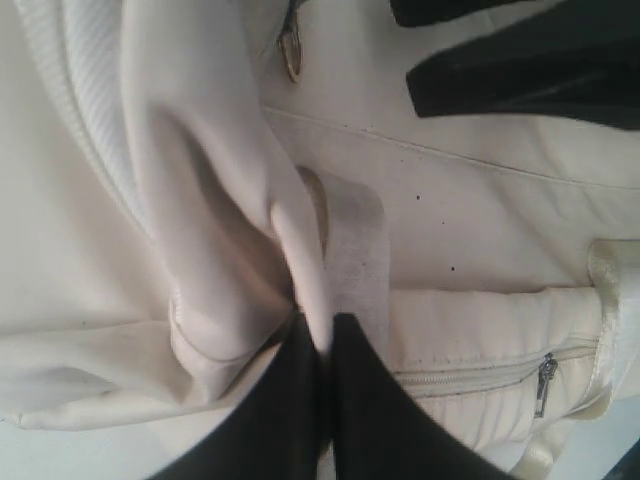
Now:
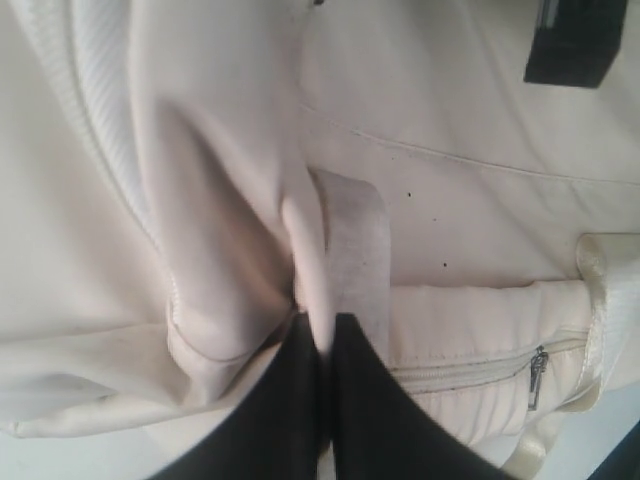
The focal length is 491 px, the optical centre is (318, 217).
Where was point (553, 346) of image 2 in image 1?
[562, 353]
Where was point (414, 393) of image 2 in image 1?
[417, 397]
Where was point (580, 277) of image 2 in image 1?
[591, 284]
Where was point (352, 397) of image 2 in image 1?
on the gripper
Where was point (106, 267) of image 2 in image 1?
[118, 265]
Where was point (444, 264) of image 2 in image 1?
[452, 268]
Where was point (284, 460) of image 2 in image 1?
on the gripper
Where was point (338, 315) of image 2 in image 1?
on the gripper
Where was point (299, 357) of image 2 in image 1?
on the gripper
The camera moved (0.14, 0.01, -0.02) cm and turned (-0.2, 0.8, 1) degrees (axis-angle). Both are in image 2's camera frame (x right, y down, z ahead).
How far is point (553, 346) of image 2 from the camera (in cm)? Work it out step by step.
Match in image 1: (562, 353)
Lens distortion: small
Corrected for the turn = (562, 353) rotated by (0.2, -0.8, -1) degrees = (556, 346)
Shift in x = 556 - 553 = 3 px, too small to triangulate
Depth by eye ≈ 26.5 cm
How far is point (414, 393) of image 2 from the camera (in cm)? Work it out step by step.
Match in image 1: (417, 397)
Lens distortion: small
Corrected for the turn = (417, 397) rotated by (0.2, -0.8, -1) degrees = (413, 393)
Shift in x = 413 - 414 = -1 px, too small to triangulate
Depth by eye ≈ 21.5 cm
